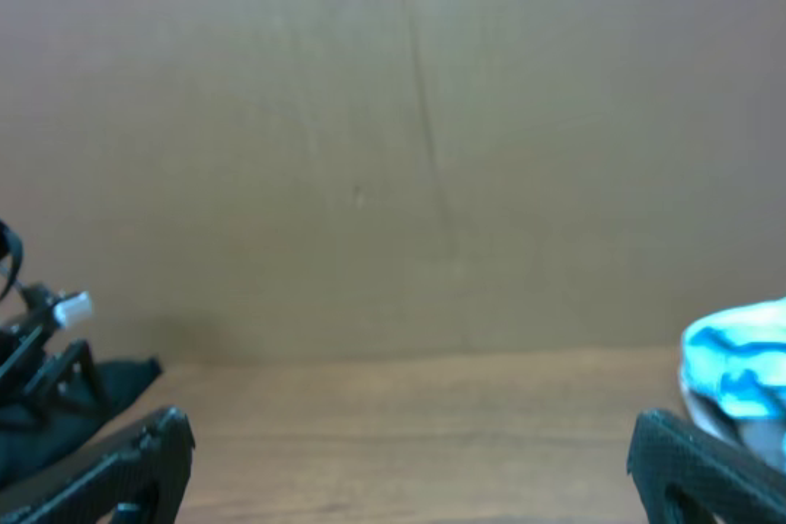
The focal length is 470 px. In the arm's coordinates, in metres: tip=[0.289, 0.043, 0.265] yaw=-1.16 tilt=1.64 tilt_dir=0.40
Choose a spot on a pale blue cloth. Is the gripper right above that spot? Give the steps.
Pale blue cloth: at (782, 355)
Going straight down, the gripper lands: below the image
Error right in the image ≈ 0.239 m
Error up in the image ≈ 0.216 m
Image right, in the arm's axes = (cos(yaw), sin(yaw)) = (cos(-1.16), sin(-1.16)) = (0.399, -0.917)
Image up, in the arm's axes = (-sin(yaw), cos(yaw)) = (0.917, 0.399)
Move = error right * image right + error up * image up = 0.239 * (0.399, -0.917) + 0.216 * (0.917, 0.399) = (0.293, -0.133) m
Target = tip + move = (0.289, 0.043) + (0.293, -0.133) = (0.582, -0.090) m
Distance to move = sqrt(0.293^2 + (-0.133)^2) = 0.322 m
Lined up (within 0.02 m)? 0.322 >= 0.02, so no
